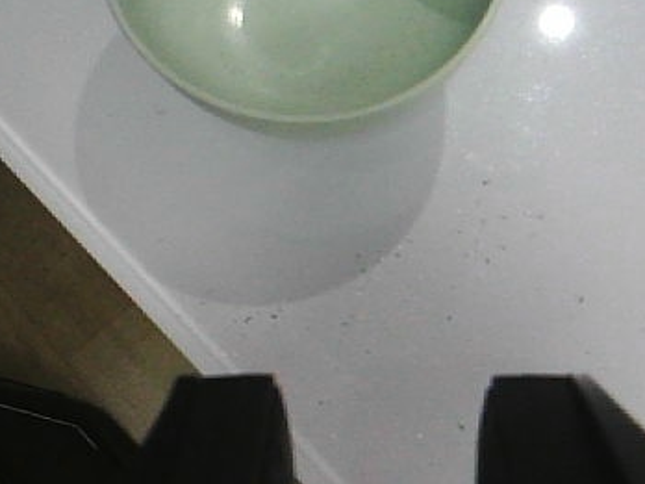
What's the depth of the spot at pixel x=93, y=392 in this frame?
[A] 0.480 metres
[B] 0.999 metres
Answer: [B]
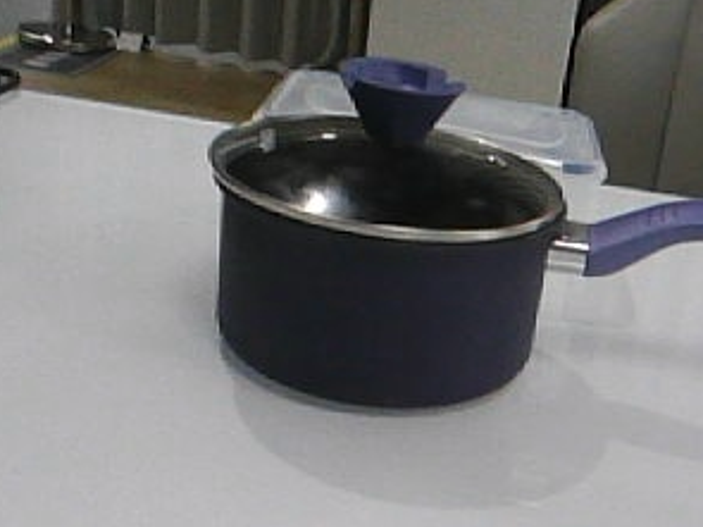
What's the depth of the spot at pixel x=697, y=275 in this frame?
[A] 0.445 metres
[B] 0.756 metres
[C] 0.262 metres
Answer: [B]
